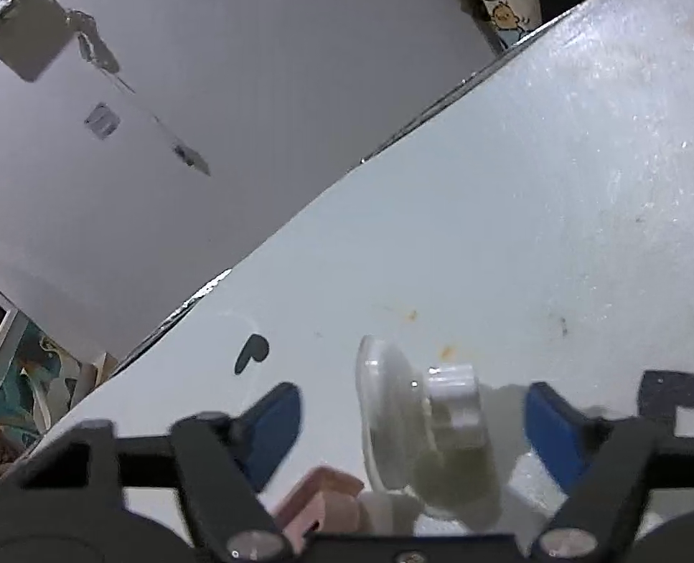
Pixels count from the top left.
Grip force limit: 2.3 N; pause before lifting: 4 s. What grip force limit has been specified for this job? 2.3 N
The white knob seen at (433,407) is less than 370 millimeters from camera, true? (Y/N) Y
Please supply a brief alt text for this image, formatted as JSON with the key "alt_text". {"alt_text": "Gripper with blue finger pads reaching toward a pale knob-shaped object on a white surface"}
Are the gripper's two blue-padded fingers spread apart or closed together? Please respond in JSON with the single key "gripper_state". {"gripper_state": "spread apart"}
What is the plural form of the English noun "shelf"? Shelves
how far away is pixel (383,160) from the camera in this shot 339 millimeters
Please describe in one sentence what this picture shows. A dark gripper with blue pads is positioned over a white surface, with a pale knob-shaped object between its fingers and a pink object nearby.
